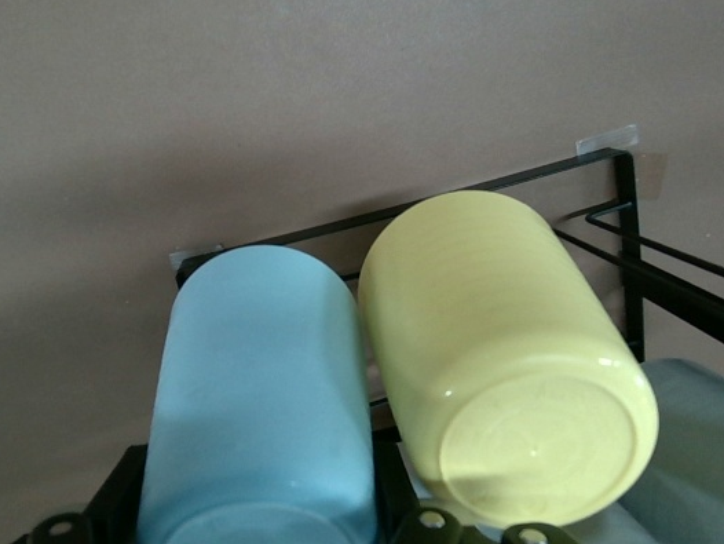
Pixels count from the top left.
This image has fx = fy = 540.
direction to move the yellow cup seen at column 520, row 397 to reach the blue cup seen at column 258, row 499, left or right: left
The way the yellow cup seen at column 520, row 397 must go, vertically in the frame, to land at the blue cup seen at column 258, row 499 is down.
